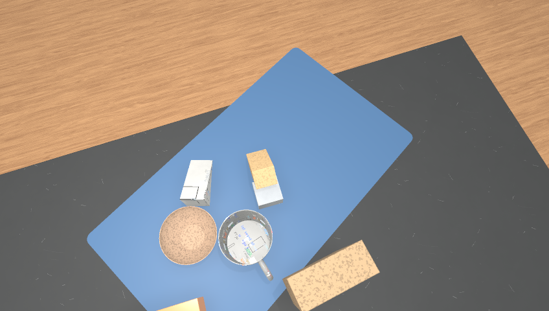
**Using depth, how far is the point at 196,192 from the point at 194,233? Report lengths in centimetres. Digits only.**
8.4

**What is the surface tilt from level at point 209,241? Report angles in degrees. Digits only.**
46

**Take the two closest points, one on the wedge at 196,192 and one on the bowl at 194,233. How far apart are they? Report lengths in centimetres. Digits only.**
0.9

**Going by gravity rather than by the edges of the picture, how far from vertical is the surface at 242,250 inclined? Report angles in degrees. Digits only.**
90

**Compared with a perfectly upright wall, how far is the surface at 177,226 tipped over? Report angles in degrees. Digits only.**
48

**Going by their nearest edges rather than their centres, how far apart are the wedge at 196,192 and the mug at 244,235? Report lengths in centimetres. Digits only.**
6.1

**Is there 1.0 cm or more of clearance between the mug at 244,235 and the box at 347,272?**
Yes.

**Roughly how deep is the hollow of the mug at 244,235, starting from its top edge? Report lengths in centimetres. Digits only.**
8.2

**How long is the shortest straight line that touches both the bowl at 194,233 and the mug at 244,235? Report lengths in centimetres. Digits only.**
1.2

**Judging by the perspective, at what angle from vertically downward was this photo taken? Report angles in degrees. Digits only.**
20

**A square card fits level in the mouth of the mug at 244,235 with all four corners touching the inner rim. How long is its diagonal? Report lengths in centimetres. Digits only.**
9.0

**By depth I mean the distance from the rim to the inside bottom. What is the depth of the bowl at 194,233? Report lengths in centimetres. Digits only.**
3.6

